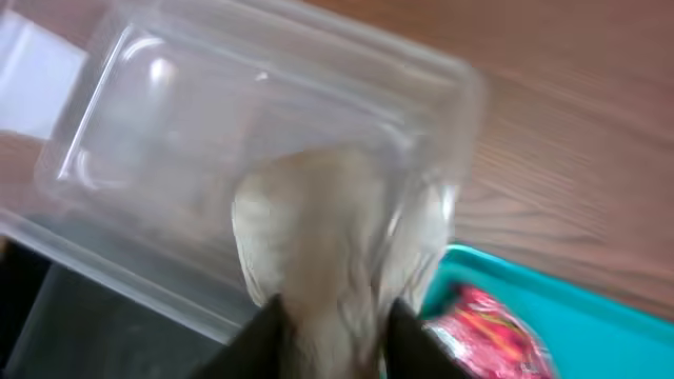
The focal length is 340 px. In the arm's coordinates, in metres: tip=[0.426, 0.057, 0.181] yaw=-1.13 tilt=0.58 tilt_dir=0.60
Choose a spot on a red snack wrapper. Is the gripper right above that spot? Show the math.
Red snack wrapper: at (490, 342)
Spot straight below the gripper: (334, 311)
Gap right in the picture ~ 0.094 m
Gap up in the picture ~ -0.056 m
Picture right, in the arm's axes = (cos(yaw), sin(yaw)) = (cos(-1.13), sin(-1.13)) = (0.427, -0.904)
Picture up, in the arm's axes = (-sin(yaw), cos(yaw)) = (0.904, 0.427)
Move = gap right * picture right + gap up * picture up = 0.094 * (0.427, -0.904) + (-0.056) * (0.904, 0.427) = (-0.010, -0.109) m
Target = tip + move = (0.426, 0.057) + (-0.010, -0.109) = (0.416, -0.052) m
Length of the move = sqrt((-0.010)**2 + (-0.109)**2) = 0.109 m
Lined up (within 0.02 m)? 0.109 >= 0.02, so no
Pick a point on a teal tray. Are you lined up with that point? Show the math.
Teal tray: at (607, 341)
Spot straight below the gripper: (334, 311)
Gap right in the picture ~ 0.184 m
Gap up in the picture ~ -0.057 m
Picture right, in the arm's axes = (cos(yaw), sin(yaw)) = (cos(-1.13), sin(-1.13)) = (0.427, -0.904)
Picture up, in the arm's axes = (-sin(yaw), cos(yaw)) = (0.904, 0.427)
Move = gap right * picture right + gap up * picture up = 0.184 * (0.427, -0.904) + (-0.057) * (0.904, 0.427) = (0.027, -0.191) m
Target = tip + move = (0.426, 0.057) + (0.027, -0.191) = (0.453, -0.134) m
Length of the move = sqrt(0.027**2 + (-0.191)**2) = 0.193 m
Lined up (within 0.02 m)? 0.193 >= 0.02, so no
